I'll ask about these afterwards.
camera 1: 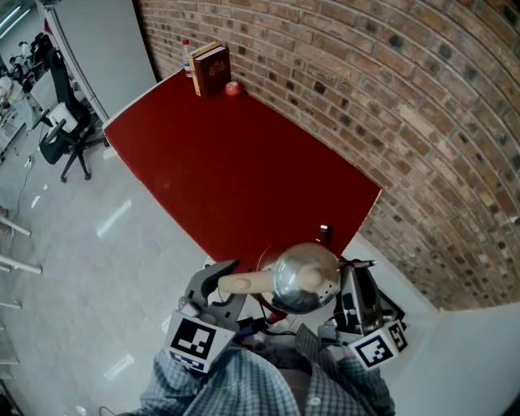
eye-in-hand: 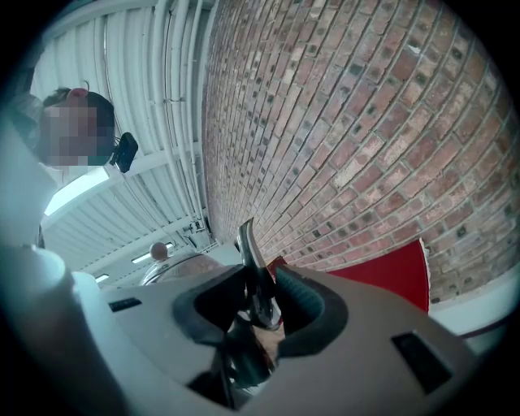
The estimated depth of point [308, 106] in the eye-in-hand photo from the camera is 36.3 cm.
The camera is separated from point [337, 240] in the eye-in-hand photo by 49.9 cm.
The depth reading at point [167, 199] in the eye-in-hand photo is 206.2 cm.
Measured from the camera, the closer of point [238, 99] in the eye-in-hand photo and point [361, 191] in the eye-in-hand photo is point [361, 191] in the eye-in-hand photo.
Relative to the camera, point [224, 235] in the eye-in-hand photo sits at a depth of 233.5 cm.
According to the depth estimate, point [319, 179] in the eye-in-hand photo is 46.5 cm from the camera.
